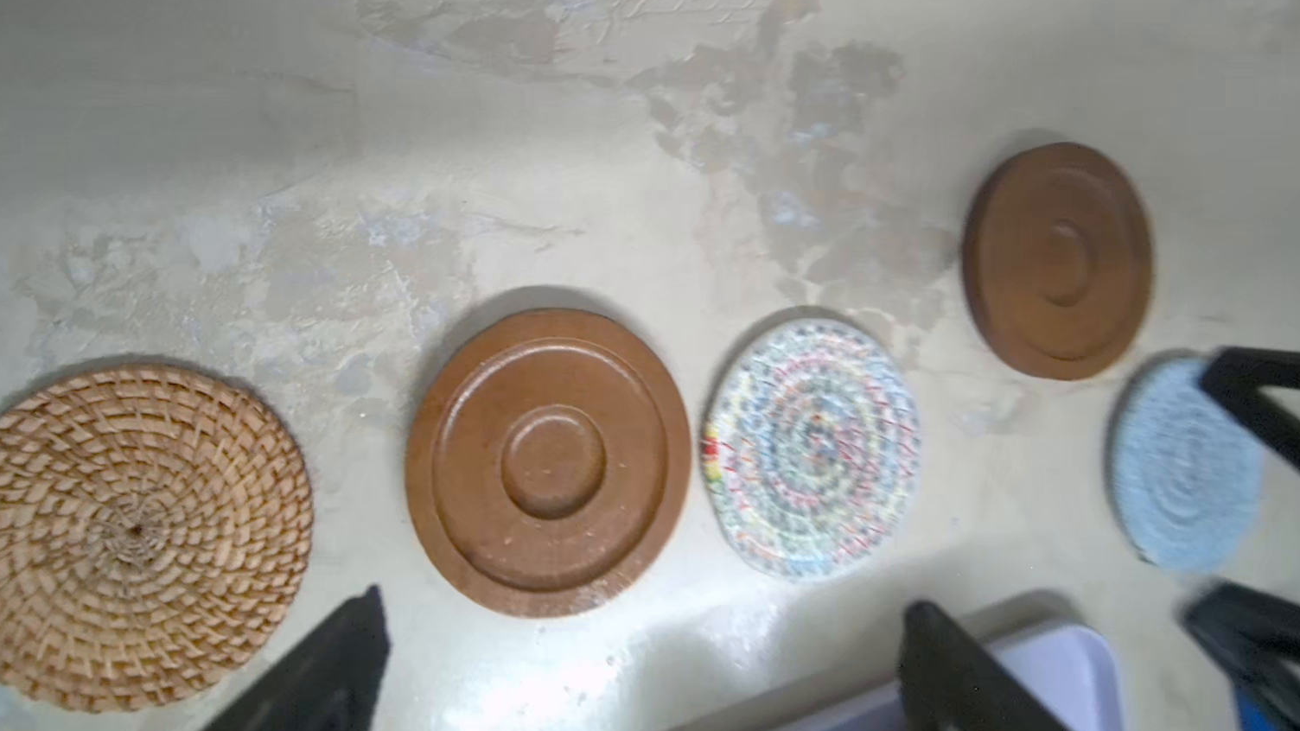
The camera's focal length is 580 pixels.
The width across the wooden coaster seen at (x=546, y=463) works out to 10 centimeters.
